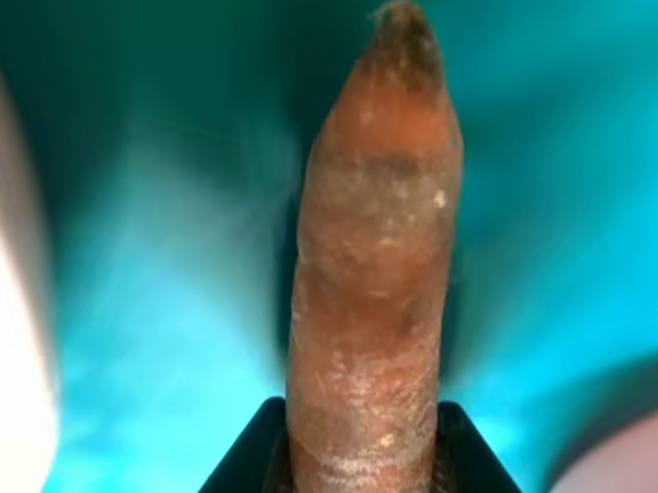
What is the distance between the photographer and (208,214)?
0.08 metres

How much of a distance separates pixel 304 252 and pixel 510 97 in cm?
3.0

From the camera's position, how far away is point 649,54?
6.2 cm

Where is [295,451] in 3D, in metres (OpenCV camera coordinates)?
(-0.004, 0.027, 0.080)

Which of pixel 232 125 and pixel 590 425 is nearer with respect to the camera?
pixel 232 125

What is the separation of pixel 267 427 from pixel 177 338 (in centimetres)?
2.2

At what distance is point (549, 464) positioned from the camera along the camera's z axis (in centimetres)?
11.7

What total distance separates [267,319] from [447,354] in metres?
0.03

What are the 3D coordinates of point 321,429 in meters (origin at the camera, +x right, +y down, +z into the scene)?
(-0.001, 0.022, 0.076)

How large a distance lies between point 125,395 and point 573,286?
0.247 feet

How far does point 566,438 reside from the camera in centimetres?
11.1

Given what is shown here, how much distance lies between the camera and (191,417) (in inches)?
4.32

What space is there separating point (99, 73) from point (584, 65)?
53 millimetres

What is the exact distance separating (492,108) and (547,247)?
0.081 feet

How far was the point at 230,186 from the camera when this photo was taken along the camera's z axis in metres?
0.07

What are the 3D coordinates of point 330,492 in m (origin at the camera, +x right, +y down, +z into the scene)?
(0.000, 0.031, 0.078)

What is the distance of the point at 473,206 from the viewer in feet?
0.25

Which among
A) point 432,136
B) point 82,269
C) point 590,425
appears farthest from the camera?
point 590,425

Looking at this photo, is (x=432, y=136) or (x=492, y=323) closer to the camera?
(x=432, y=136)

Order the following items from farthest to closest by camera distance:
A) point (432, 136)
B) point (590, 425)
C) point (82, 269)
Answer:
point (590, 425) → point (82, 269) → point (432, 136)

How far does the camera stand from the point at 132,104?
0.07 m

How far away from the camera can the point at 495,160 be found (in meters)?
0.07

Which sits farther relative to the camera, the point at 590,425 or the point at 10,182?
the point at 590,425
